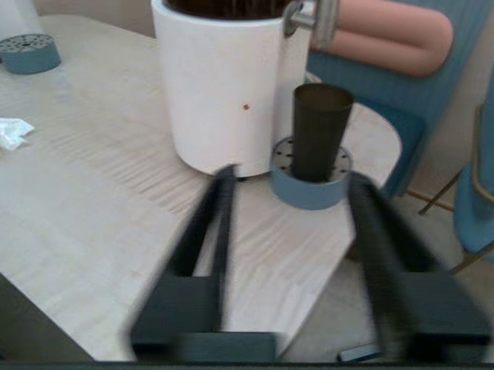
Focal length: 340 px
| approx. length of the cup at pixel column 313, row 117 | 13.6 centimetres |
| depth reading for the cup at pixel column 313, row 117 | 41.8 centimetres |
| width of the cup at pixel column 313, row 117 | 6.6 centimetres |
